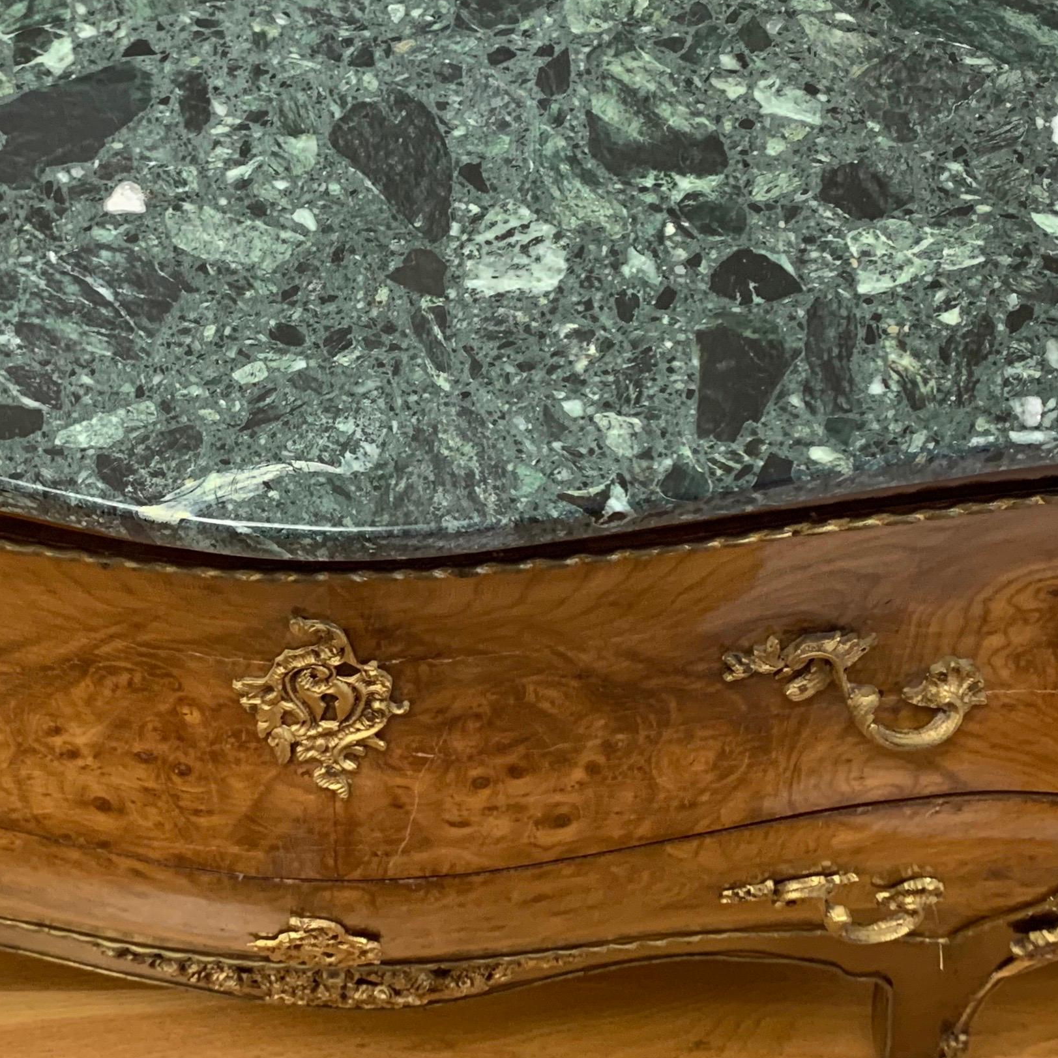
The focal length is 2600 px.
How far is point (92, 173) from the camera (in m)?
1.292
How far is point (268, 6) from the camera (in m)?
1.361
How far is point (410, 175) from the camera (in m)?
1.291
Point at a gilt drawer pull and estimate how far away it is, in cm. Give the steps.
Position in the image: (860, 696)
Edge pixels: (729, 650), (988, 701)
Size in the image = sqrt((988 - 729)^2 + (701 - 650)^2) = 264 px
Real size: about 13.8 cm
Depth = focal length * real size / size in the image = 2600 * 13.8 / 264 = 135.9 cm
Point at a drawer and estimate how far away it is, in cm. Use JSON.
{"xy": [424, 658], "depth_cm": 132.7}
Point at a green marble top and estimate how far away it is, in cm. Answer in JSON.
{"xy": [358, 121], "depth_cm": 131.1}
